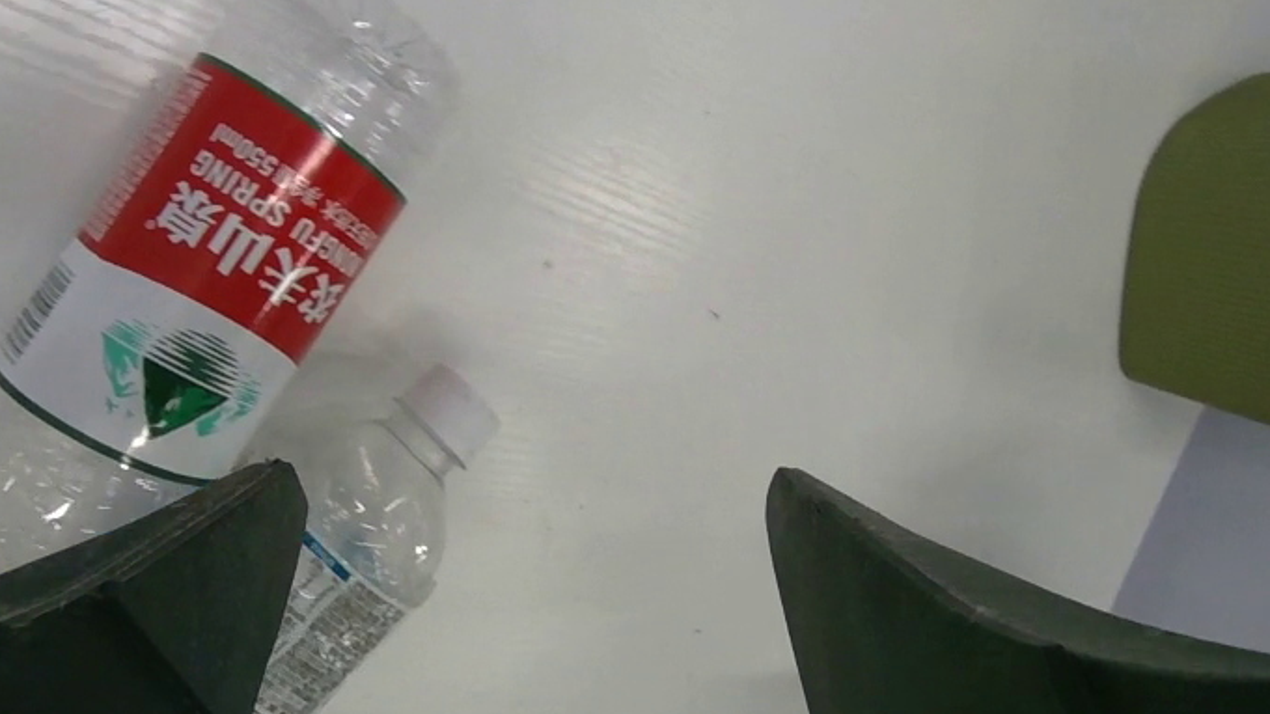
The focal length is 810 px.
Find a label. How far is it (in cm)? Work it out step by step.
Pixel: (165, 330)
Edges: (88, 446), (306, 118)
Span in the image = √((306 − 88)² + (446 − 118)²) = 394 px
True span ≈ 9.1 cm
Depth = focal length × true span / span in the image = 810 × 9.1 / 394 = 18.7 cm
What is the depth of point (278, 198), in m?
0.189
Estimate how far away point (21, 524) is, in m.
0.185
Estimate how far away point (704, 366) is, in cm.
36.3
